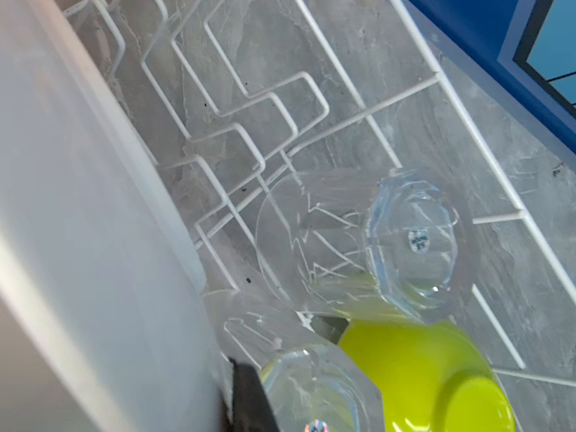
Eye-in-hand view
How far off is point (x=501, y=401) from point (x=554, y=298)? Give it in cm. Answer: 21.7 centimeters
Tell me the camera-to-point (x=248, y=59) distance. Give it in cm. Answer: 30.5 centimeters
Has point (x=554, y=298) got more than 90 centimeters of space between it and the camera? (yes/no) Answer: no
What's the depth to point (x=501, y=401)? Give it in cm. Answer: 28.8 centimeters
